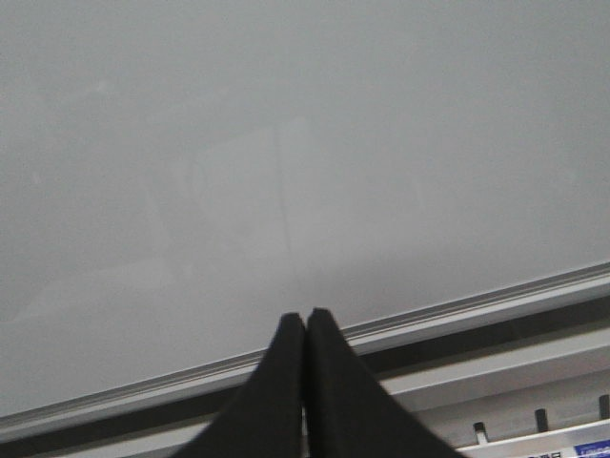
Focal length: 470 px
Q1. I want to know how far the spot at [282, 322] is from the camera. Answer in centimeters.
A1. 10.7cm

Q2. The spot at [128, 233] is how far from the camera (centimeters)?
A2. 25.4cm

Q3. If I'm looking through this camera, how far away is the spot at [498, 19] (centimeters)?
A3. 20.2cm

